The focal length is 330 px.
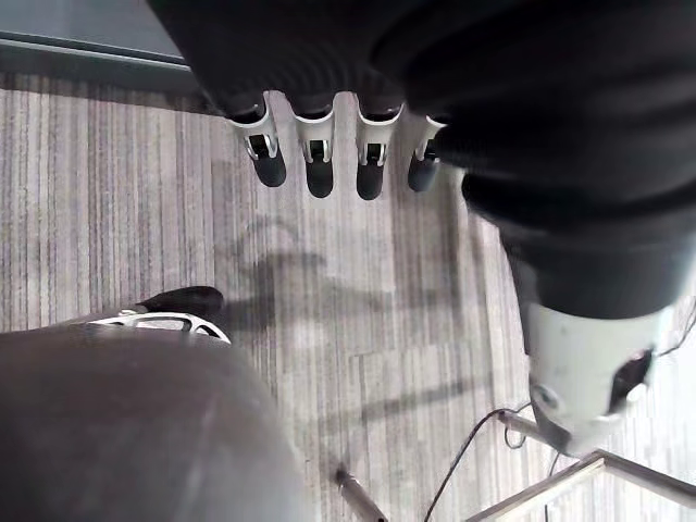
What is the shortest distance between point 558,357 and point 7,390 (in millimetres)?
158

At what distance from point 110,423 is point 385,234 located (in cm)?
63.0

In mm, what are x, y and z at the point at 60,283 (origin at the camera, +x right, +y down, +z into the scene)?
(-452, 19, 500)

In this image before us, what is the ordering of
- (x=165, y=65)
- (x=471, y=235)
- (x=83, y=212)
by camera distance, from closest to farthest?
(x=165, y=65) < (x=83, y=212) < (x=471, y=235)

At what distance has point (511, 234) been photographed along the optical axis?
0.07 metres

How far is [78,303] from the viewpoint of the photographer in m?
0.51

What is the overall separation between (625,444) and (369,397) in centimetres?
91.0

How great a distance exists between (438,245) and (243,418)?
26.54 inches

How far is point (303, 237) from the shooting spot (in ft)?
2.08

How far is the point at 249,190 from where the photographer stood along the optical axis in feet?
1.97

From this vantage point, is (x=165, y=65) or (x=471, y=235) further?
(x=471, y=235)

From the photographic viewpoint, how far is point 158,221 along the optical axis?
548 millimetres

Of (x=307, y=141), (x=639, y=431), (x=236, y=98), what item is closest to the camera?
(x=236, y=98)

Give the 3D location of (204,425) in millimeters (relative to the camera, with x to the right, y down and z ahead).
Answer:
(-55, 55, 118)

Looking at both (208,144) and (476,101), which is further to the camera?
(208,144)

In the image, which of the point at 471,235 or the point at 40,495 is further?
the point at 471,235

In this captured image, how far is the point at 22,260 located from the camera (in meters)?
0.48

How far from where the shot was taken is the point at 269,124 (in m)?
0.14

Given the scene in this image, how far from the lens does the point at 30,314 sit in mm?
485

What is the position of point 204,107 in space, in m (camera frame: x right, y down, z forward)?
(-0.267, -0.285, 0.578)

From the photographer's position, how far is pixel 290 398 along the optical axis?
61.3 centimetres

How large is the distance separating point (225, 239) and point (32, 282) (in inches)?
10.92

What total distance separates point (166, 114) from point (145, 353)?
0.56 metres
